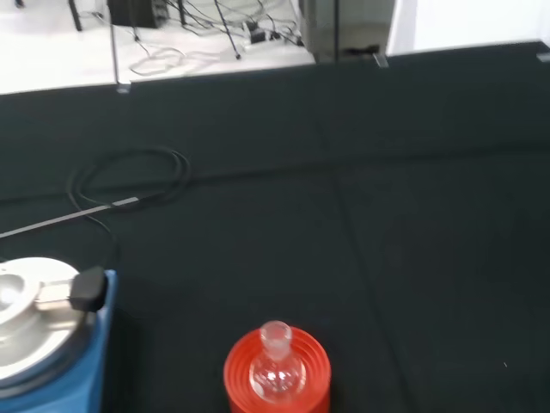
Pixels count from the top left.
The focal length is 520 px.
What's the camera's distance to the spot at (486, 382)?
That's 0.507 m.
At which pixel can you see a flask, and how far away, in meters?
(275, 366), 0.463 m
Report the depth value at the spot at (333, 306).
Its depth is about 0.583 m.
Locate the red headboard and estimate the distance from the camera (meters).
No red headboard in view, so I can't say.
